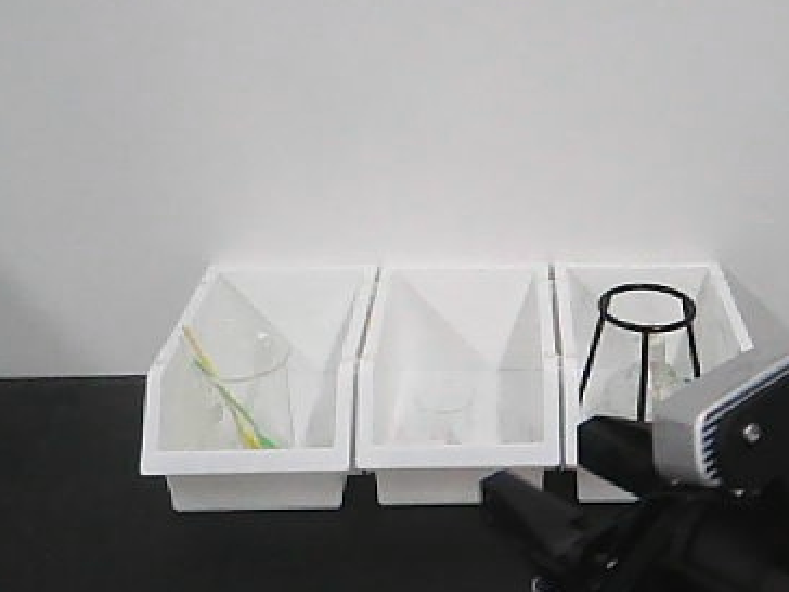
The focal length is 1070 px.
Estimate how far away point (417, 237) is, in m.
0.975
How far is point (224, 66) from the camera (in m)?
0.909
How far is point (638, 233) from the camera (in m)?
0.982
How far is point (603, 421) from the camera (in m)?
0.950
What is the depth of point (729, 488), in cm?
31.9
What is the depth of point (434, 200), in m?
0.962
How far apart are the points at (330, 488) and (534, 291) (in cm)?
26.7
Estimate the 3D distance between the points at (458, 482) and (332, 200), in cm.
29.0
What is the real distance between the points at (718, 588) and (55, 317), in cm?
83.4
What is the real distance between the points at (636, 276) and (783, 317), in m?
0.154
